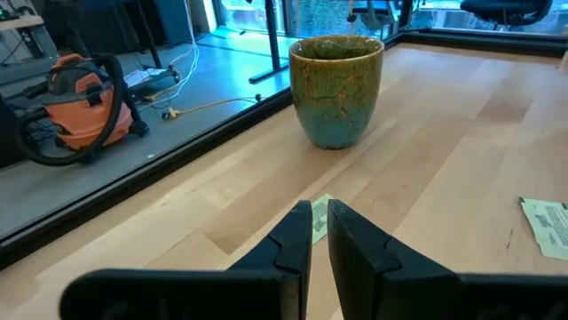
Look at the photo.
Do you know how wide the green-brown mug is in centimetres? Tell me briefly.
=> That'd be about 9.1 cm.
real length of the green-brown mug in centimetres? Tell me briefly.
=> Looks like 13.7 cm.
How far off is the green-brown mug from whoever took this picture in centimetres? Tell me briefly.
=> Depth: 26.8 cm.
